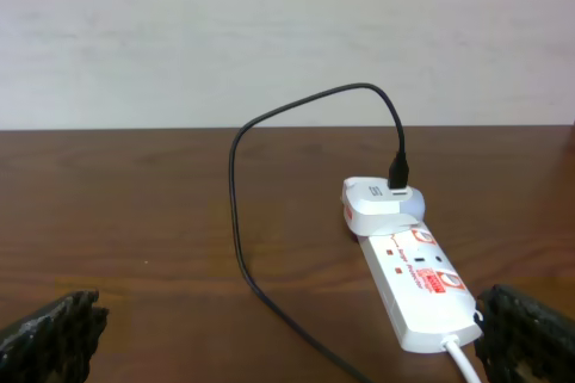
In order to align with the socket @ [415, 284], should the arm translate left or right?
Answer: Right
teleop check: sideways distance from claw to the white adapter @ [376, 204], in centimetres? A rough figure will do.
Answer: 8 centimetres to the right
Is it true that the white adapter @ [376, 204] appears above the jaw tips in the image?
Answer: Yes
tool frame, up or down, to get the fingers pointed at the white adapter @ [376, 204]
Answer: Down
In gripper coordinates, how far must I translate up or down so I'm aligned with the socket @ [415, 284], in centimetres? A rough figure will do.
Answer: 12 centimetres down
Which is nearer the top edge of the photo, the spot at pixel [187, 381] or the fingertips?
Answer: The fingertips
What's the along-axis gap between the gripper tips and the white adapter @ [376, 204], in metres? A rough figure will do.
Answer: 0.23 metres
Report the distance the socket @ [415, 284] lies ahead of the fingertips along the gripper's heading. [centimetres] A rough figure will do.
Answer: 17 centimetres
